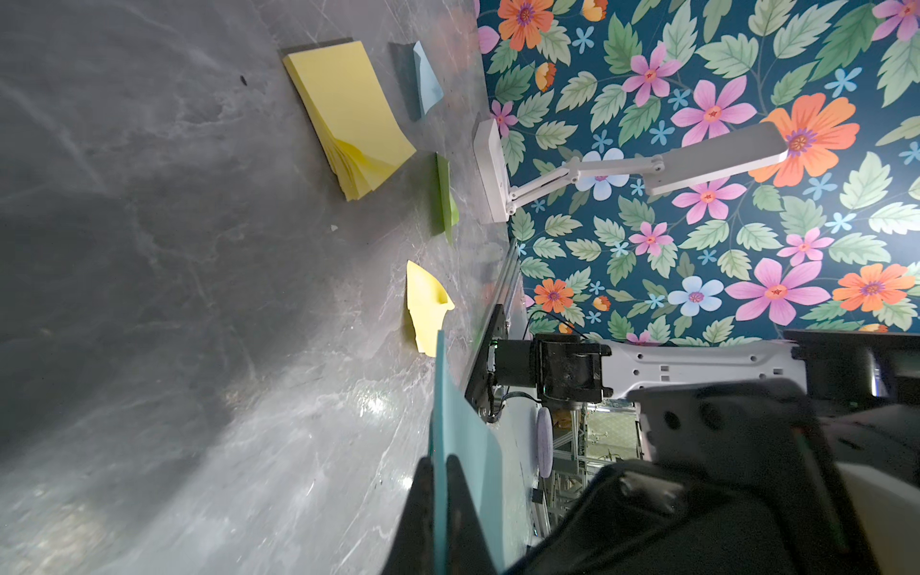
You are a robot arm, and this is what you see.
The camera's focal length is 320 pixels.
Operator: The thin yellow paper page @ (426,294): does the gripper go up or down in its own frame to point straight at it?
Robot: Down
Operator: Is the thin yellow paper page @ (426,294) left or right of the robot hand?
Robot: Left
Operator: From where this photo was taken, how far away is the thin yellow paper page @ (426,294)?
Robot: 301 mm
